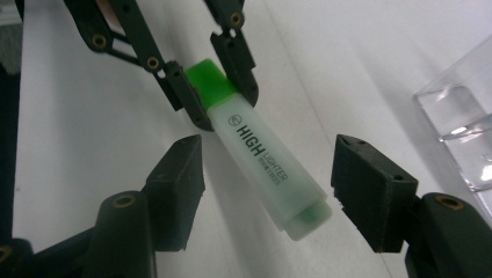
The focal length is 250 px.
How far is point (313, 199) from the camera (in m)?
0.11
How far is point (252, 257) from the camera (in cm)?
14.8
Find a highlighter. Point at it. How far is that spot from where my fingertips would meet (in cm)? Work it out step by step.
Where the fingertips would meet: pixel (265, 153), depth: about 11.2 cm
Highlighter: pixel (260, 156), depth: about 12.3 cm
Forward = object depth - fingertip depth = 12.3 - 11.2 = 1.1 cm
Right of the fingertips: about -0.2 cm
Down from the fingertips: about 0.2 cm
Total distance = sqrt(forward^2 + right^2 + down^2) = sqrt(1.1^2 + (-0.2)^2 + 0.2^2) = 1.1 cm
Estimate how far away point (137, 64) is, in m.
0.12
